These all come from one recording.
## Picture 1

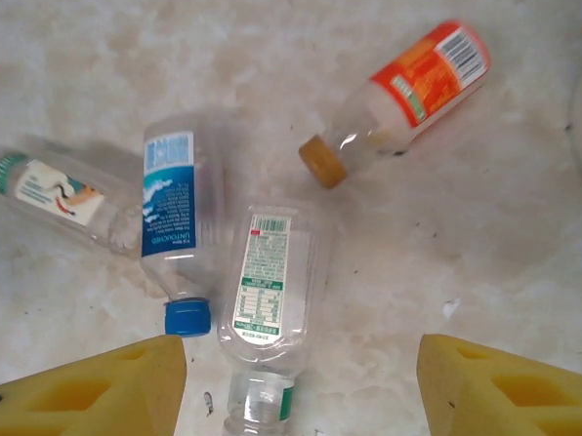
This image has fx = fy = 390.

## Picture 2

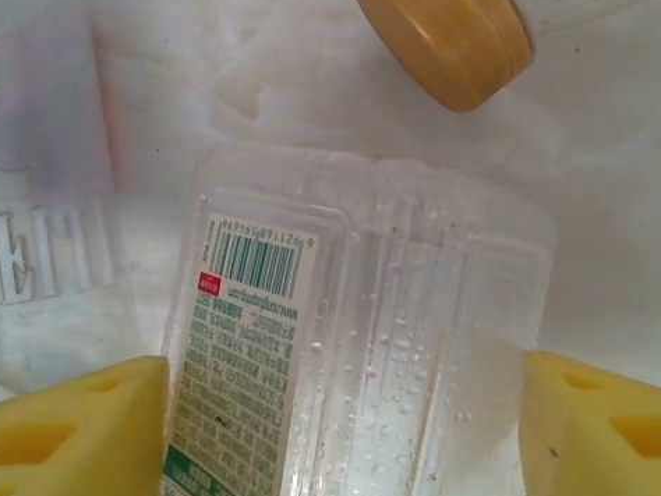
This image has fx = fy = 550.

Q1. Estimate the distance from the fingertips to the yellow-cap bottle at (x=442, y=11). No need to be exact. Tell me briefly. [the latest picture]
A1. roughly 70 mm

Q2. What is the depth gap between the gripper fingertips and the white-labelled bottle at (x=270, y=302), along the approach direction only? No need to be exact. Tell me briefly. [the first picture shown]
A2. Estimated 111 mm.

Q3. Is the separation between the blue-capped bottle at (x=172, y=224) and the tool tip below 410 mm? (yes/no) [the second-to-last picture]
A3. yes

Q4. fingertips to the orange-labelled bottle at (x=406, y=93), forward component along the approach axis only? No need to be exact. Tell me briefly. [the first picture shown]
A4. Something like 206 mm.

